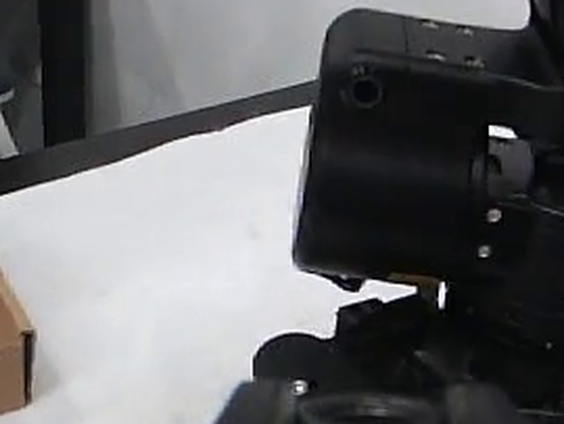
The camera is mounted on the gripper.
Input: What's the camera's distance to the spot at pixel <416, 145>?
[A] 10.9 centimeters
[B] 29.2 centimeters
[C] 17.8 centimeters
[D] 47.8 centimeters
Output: [B]
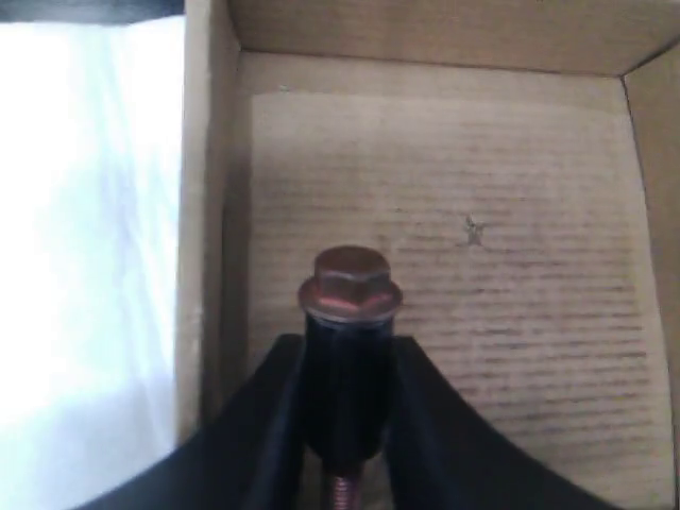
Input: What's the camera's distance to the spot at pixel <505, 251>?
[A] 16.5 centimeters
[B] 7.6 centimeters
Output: [A]
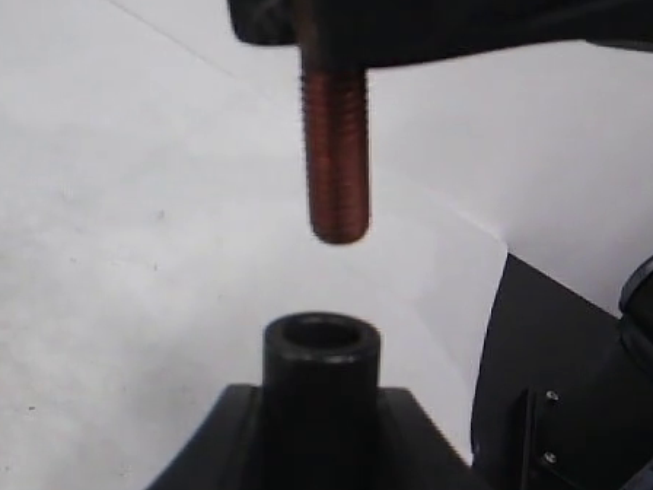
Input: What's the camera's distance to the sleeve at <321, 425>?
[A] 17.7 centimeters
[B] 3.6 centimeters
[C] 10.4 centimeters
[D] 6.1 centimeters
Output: [C]
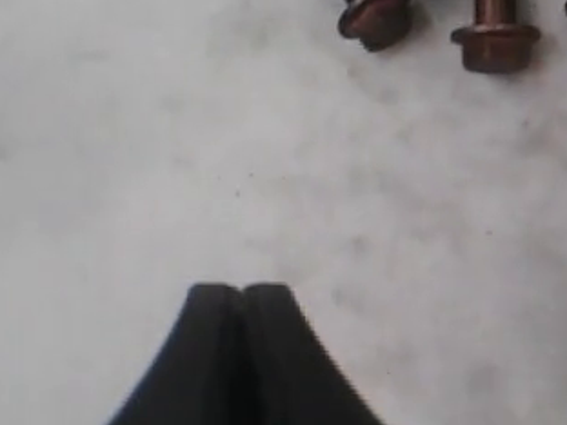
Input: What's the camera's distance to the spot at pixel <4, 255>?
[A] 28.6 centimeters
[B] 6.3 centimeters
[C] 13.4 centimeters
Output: [A]
